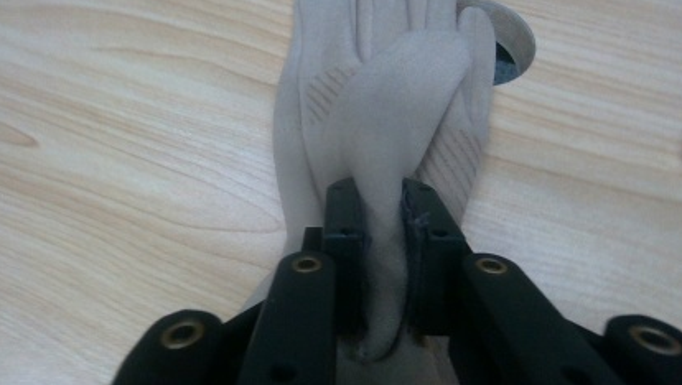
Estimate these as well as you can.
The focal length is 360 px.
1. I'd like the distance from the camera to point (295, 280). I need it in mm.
67 millimeters.
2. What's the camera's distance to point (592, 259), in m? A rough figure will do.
0.11 meters.
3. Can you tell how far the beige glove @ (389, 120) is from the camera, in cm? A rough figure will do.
11 centimeters.
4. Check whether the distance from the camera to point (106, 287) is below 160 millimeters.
Yes.
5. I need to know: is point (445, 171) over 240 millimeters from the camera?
No.
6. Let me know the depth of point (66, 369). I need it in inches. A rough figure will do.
4 inches.
